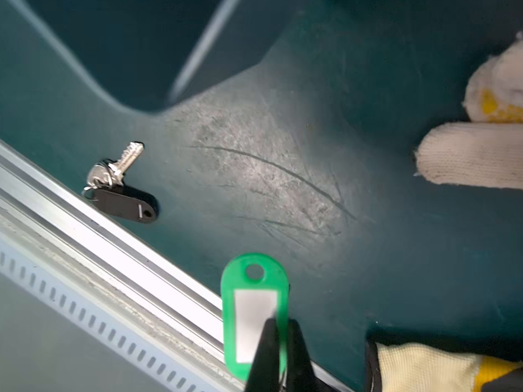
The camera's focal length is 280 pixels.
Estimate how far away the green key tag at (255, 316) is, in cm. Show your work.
True size ≈ 2.2 cm
Endpoints: (222, 316), (287, 316)
Apparent size = 287 − 222 = 65 px
Depth = focal length × true size / apparent size = 280 × 2.2 / 65 = 9.5 cm
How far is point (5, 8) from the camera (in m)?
0.178
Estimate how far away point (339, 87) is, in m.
0.152
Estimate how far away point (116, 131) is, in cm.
19.0
